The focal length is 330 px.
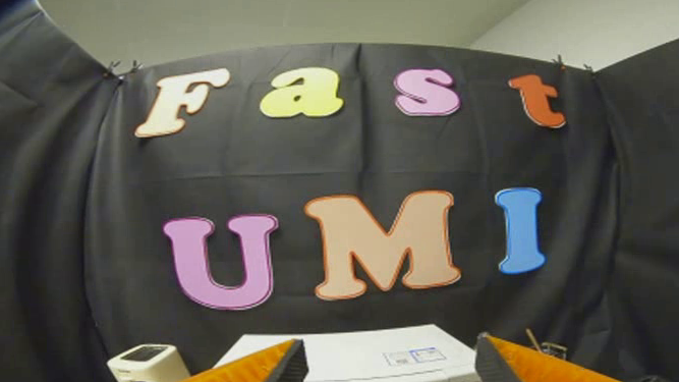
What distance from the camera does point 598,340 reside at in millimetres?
522

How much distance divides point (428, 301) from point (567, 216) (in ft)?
1.396

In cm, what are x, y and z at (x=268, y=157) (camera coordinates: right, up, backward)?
(-16.3, 8.8, -72.6)

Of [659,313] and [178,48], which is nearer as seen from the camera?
[659,313]

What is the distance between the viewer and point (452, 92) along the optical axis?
0.745m

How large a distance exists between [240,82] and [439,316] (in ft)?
2.646

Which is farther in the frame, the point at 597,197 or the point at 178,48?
the point at 178,48

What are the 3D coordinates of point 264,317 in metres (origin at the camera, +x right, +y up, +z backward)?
(-0.181, -0.319, -0.678)

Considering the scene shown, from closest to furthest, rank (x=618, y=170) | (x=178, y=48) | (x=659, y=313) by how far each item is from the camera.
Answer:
(x=659, y=313), (x=618, y=170), (x=178, y=48)

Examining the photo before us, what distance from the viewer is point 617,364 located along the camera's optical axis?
474 mm

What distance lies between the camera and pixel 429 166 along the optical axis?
719mm

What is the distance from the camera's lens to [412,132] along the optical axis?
729 millimetres

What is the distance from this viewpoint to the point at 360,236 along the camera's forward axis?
2.290ft

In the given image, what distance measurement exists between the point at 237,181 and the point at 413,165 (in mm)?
402

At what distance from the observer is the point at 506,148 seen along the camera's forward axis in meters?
0.726

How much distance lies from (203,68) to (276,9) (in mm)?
1336

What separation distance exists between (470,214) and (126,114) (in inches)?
37.81

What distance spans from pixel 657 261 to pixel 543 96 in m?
0.605

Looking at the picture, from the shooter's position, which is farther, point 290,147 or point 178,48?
point 178,48

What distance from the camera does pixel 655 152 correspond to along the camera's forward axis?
0.578m

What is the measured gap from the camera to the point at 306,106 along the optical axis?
741mm

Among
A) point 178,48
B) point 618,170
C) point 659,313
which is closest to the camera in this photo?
point 659,313

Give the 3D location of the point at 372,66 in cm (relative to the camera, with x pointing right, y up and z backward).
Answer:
(7.0, 35.3, -75.5)
